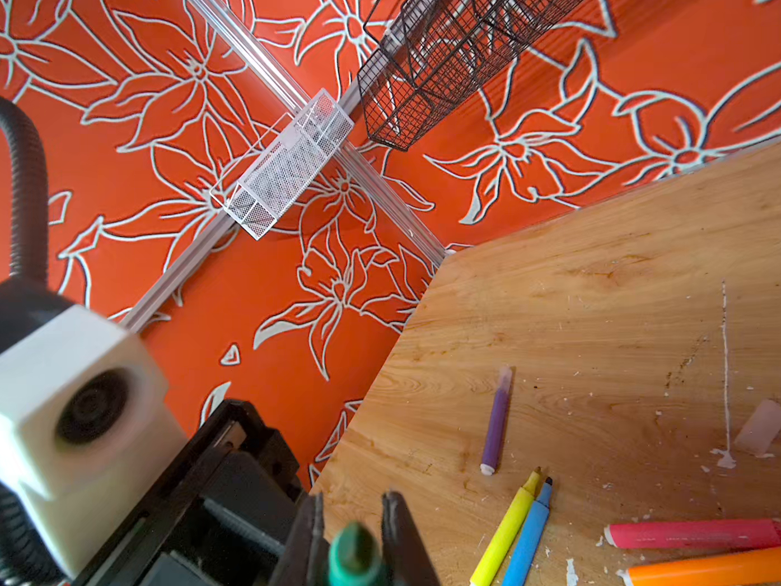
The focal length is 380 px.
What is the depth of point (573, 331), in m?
0.47
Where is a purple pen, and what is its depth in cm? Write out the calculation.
Location: (499, 412)
Opposite edges: (487, 474), (509, 366)
Apparent span = sqrt((509 - 487)^2 + (474 - 366)^2) = 110 px
True span ≈ 13.7 cm
Depth = focal length * true span / apparent span = 380 * 13.7 / 110 = 47.3 cm
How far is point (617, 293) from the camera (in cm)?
44.9
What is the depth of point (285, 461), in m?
0.18
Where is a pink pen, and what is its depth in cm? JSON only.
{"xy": [726, 534], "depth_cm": 24.4}
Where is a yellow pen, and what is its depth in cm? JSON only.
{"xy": [503, 538], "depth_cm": 35.3}
